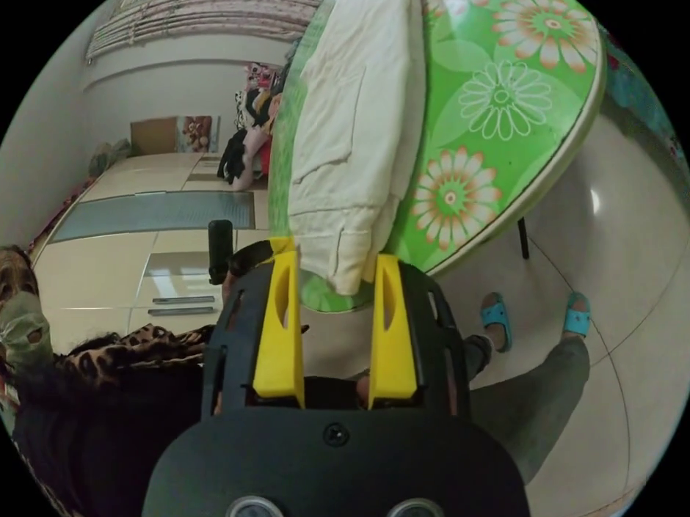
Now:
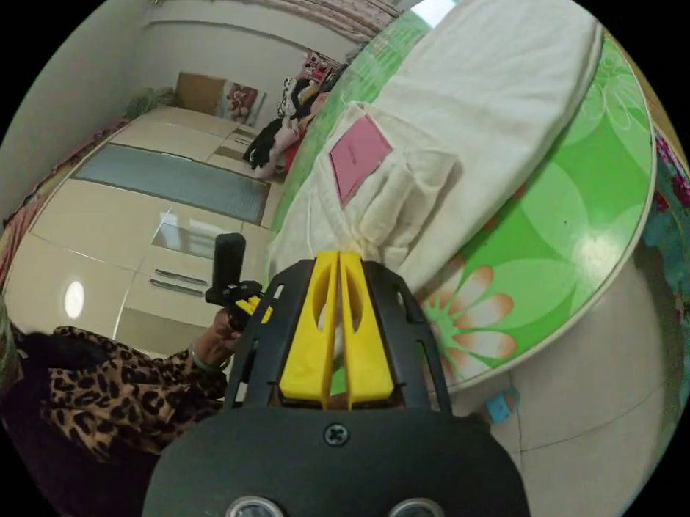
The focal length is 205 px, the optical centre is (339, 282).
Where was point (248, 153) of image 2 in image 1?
[221, 169]
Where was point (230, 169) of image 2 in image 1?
[207, 189]
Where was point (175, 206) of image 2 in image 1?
[161, 235]
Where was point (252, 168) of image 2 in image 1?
[229, 183]
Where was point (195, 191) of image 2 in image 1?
[177, 216]
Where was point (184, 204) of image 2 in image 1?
[170, 231]
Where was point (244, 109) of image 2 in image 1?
[203, 139]
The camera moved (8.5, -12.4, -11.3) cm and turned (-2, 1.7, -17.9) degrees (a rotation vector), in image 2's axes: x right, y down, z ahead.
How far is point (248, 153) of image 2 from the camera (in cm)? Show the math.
In image 1: (221, 169)
Lens distortion: too large to triangulate
Depth ~ 131.4 cm
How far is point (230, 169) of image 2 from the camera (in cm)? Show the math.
In image 1: (207, 189)
Lens distortion: too large to triangulate
Depth ~ 125.1 cm
